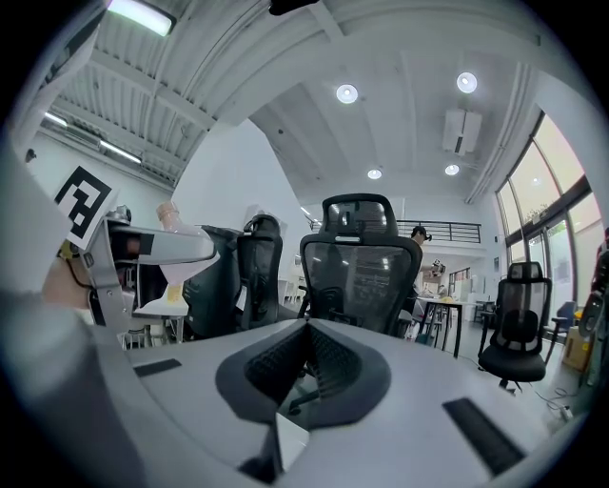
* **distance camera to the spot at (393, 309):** 48 cm
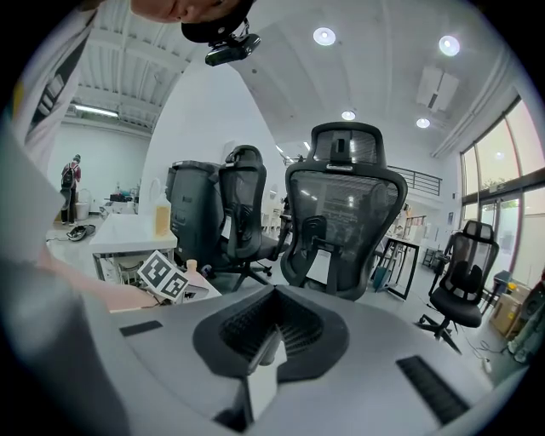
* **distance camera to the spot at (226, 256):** 94 cm
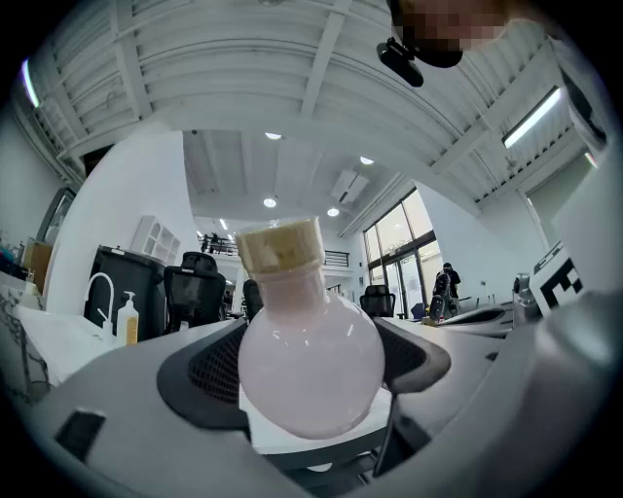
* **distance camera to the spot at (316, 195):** 592 cm
